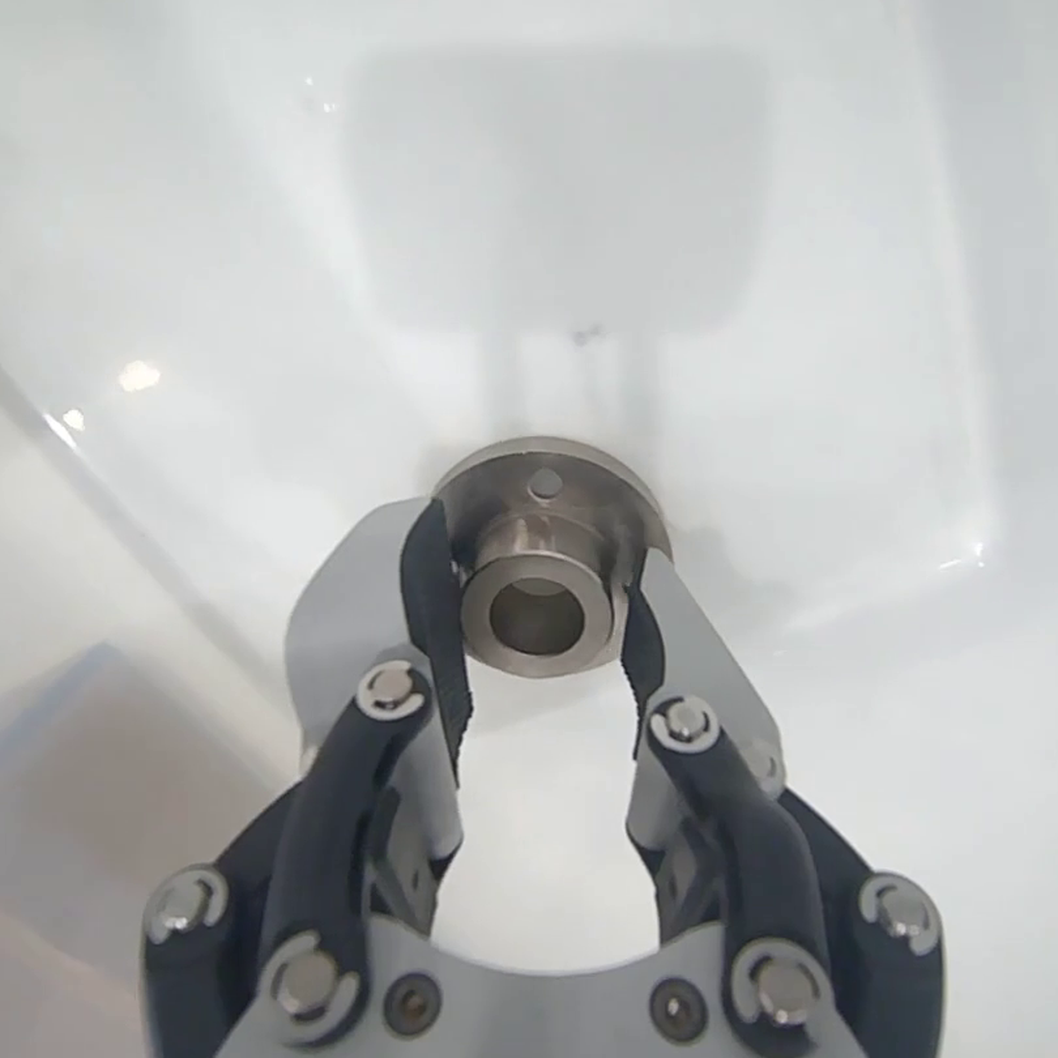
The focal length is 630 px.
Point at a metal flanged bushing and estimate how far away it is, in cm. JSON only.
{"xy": [549, 520], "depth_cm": 12.3}
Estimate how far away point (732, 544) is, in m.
0.136
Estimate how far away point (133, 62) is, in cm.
9.7
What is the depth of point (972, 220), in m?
0.101
